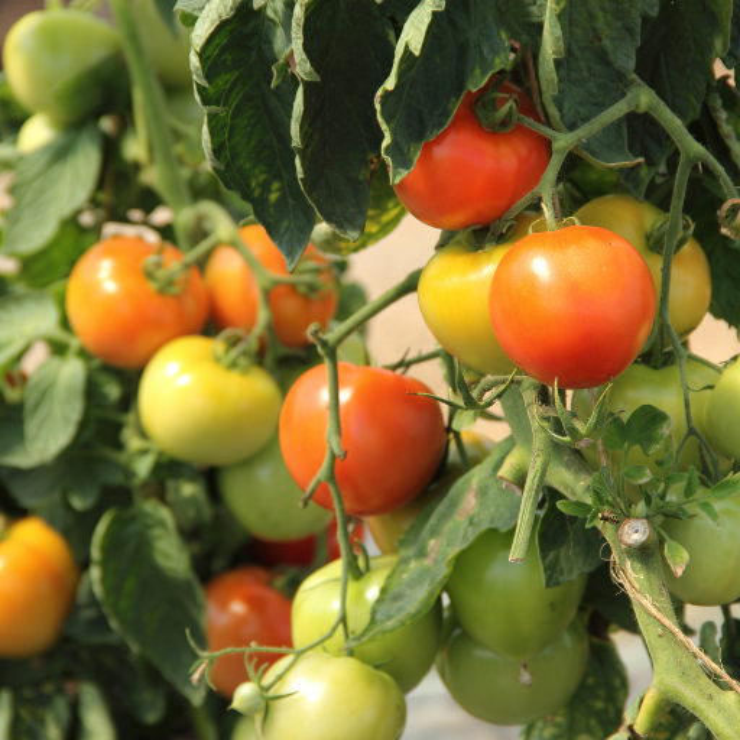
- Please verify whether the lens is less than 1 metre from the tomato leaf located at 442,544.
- Yes.
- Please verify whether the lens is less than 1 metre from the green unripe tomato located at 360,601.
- Yes.
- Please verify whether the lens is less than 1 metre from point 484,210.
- Yes.
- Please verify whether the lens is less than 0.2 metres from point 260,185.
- No.
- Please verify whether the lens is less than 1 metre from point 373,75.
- Yes.
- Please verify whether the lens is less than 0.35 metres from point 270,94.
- No.
